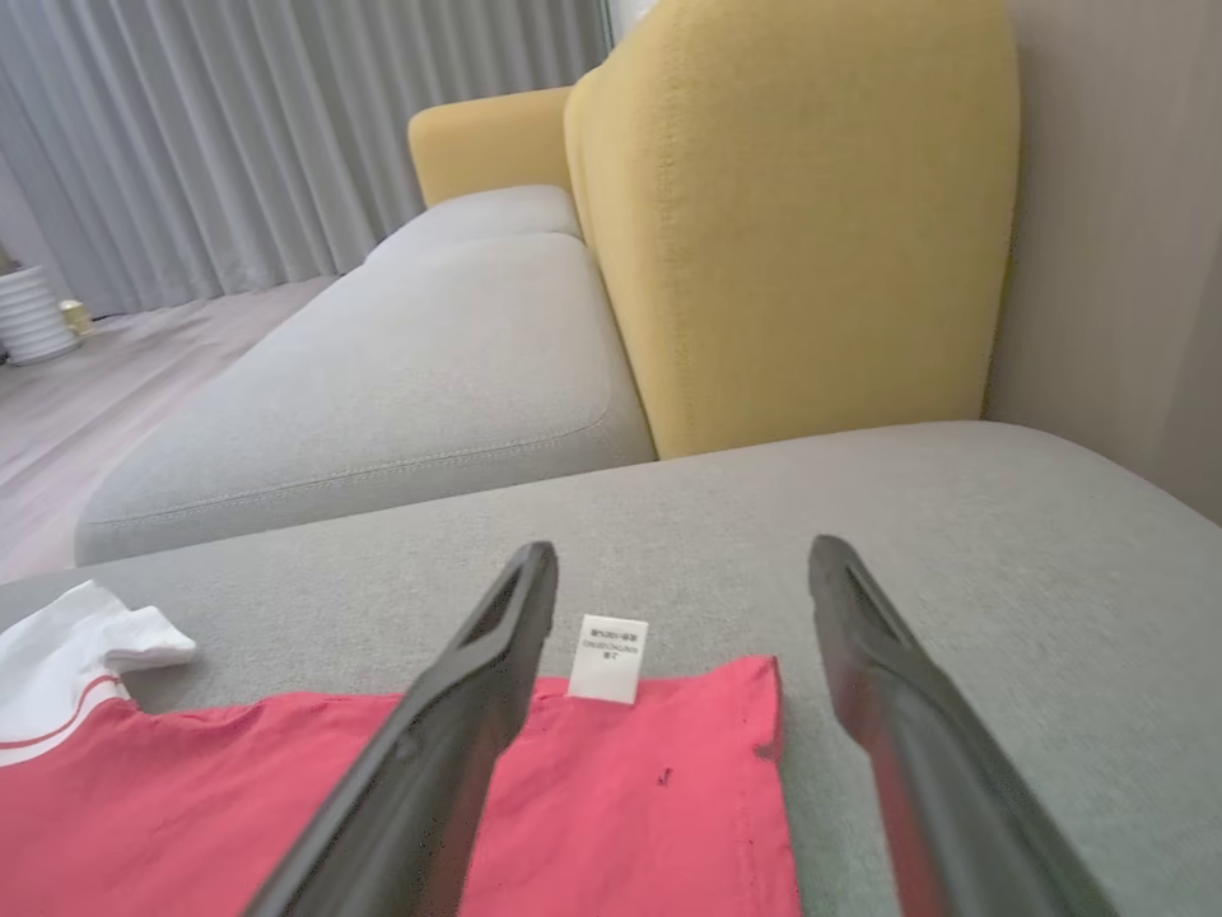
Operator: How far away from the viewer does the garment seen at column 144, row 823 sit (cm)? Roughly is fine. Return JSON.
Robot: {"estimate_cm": 22}
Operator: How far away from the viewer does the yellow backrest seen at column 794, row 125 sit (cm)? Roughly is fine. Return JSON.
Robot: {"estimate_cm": 43}
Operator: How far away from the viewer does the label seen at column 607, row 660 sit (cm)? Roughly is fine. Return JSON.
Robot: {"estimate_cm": 24}
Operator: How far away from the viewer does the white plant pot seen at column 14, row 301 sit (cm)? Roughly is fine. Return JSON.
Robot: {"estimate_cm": 252}
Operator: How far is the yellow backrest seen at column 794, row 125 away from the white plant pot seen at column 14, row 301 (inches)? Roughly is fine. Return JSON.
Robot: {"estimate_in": 142}
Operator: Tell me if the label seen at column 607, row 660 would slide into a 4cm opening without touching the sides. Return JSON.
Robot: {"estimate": true}
